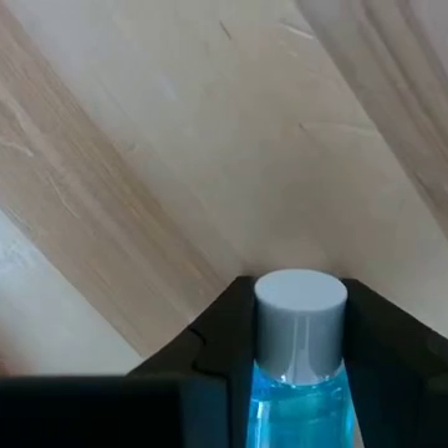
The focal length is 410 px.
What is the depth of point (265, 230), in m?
0.106
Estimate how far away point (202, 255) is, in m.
0.108
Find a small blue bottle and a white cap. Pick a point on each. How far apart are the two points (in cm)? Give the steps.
Small blue bottle: pixel (301, 405), depth ≈ 10.3 cm
White cap: pixel (301, 294), depth ≈ 9.3 cm
Gap in the image plane ≈ 3.0 cm
Depth gap = 10.3 - 9.3 = 1.0 cm
Total distance = √(gap in the image plane² + depth gap²) = √(3.0² + 1.0²) = 3.2 cm
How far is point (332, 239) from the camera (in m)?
0.106
